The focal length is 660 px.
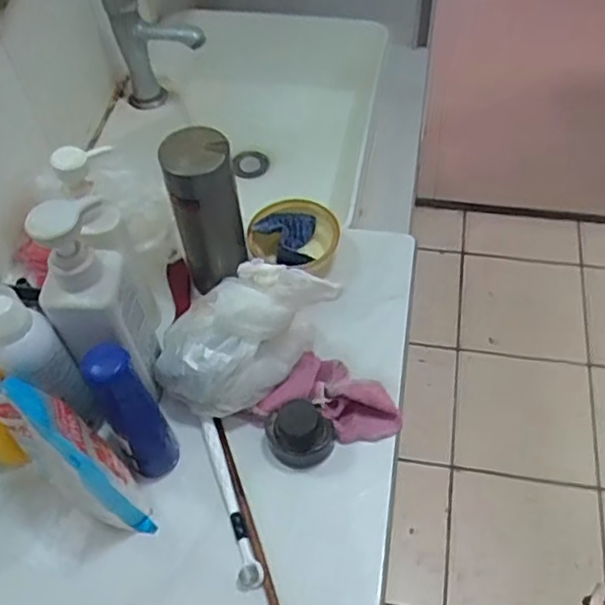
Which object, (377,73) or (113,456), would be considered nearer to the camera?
(113,456)

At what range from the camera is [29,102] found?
0.782m

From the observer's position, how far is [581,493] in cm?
143.8

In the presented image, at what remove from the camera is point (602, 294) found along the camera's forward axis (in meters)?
1.738

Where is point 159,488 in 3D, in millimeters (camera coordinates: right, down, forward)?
(-130, 169, 596)

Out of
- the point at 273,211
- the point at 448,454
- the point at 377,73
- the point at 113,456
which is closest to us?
the point at 113,456

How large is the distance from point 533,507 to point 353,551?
0.987 meters

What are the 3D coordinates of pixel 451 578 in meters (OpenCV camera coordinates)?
(0.304, 0.563, 1.341)

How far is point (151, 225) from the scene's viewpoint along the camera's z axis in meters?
0.692

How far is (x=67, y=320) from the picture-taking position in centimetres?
52.8

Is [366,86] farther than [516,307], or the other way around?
[516,307]

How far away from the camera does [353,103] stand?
44.59 inches

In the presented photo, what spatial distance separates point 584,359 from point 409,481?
567mm

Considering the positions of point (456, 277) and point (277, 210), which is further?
point (456, 277)

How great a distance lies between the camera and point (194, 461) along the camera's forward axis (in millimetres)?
621

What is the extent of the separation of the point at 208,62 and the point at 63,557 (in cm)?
84.9

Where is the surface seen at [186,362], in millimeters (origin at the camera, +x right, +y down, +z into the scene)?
(-105, 54, 593)

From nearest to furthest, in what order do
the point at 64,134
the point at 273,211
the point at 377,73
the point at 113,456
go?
1. the point at 113,456
2. the point at 273,211
3. the point at 64,134
4. the point at 377,73

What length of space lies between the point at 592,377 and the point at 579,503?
345 millimetres

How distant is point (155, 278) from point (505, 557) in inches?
40.19

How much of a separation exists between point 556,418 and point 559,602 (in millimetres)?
454

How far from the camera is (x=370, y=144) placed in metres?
1.284

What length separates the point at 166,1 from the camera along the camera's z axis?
1.075m
